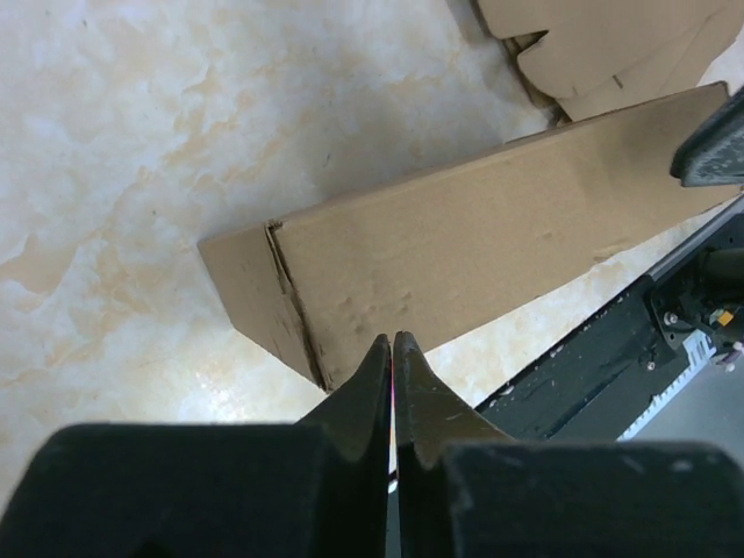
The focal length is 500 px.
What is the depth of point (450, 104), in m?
0.41
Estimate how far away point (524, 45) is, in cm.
42.3
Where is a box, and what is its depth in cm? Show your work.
Pixel: (419, 256)
Endpoints: (461, 163), (508, 310)
Apparent size = √((508 − 461)² + (310 − 163)²) = 154 px
Physical size ≈ 6.0 cm
Depth = focal length × physical size / apparent size = 500 × 6.0 / 154 = 19.5 cm
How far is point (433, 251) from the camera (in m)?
0.18
